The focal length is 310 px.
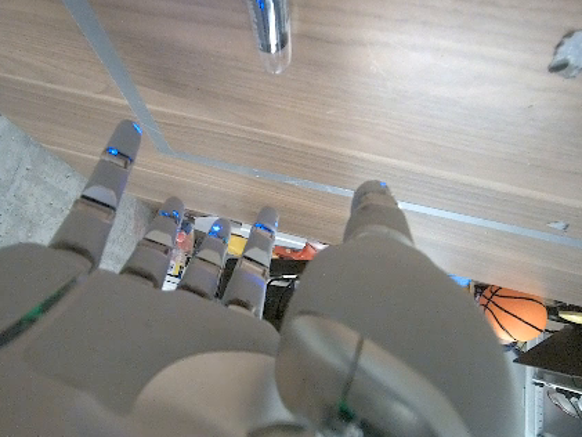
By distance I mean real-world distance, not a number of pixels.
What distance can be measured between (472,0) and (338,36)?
59mm

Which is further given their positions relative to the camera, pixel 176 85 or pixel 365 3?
pixel 176 85

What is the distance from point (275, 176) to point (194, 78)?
0.513ft

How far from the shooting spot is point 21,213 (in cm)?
40.9

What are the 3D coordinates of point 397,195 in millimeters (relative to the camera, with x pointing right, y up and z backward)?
(111, 22, -349)

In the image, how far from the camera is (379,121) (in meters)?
0.235

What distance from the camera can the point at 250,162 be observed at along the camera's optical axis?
33.8 centimetres

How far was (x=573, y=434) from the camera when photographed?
6.727 feet

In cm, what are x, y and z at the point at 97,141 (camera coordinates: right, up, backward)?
(-25.5, 9.3, -37.0)

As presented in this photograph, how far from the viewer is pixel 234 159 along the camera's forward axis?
342mm

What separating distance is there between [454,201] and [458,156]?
86mm

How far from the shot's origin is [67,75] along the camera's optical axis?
24.7 cm

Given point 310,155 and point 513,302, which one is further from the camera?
point 513,302

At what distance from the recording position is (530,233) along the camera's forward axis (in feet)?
1.233

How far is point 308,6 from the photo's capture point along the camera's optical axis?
159 mm

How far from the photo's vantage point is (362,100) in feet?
0.712

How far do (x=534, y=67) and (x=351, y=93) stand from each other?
0.297 ft

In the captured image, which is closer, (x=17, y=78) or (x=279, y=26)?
(x=279, y=26)

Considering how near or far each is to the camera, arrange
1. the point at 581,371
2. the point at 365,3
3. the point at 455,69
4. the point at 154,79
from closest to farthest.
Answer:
the point at 365,3 → the point at 455,69 → the point at 154,79 → the point at 581,371

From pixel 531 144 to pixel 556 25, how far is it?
0.096m

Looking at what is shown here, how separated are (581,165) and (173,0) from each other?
288 mm

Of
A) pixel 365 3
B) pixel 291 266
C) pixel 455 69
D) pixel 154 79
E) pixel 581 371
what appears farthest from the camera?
pixel 581 371

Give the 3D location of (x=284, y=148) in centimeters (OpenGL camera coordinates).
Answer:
(-0.9, 6.2, -29.8)
